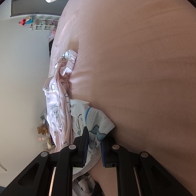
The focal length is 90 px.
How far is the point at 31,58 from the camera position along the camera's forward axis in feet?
5.352

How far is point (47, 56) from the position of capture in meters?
1.875

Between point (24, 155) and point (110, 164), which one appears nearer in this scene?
point (110, 164)

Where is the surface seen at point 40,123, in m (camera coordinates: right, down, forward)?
(-1.253, 0.527, 1.704)

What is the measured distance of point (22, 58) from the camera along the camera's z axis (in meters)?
1.477

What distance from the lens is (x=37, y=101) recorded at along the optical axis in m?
1.743

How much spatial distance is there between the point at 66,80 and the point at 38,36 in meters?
2.493

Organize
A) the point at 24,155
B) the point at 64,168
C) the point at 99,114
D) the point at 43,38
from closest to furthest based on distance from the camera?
1. the point at 64,168
2. the point at 99,114
3. the point at 24,155
4. the point at 43,38

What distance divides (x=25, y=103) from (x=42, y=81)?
0.641 meters

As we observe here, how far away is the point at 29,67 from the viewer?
1.621 meters

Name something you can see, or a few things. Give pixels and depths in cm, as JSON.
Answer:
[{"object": "light blue garment", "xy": [94, 120], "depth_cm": 11.0}]

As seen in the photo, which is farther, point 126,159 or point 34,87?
point 34,87

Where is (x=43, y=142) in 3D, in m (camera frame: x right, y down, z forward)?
(-1.242, 0.984, 1.671)

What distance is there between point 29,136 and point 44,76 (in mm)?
1402

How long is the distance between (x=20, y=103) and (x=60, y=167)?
215.8 centimetres

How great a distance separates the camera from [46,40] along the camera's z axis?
1.771m

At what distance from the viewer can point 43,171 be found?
0.135 feet

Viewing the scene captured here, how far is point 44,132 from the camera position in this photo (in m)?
1.539
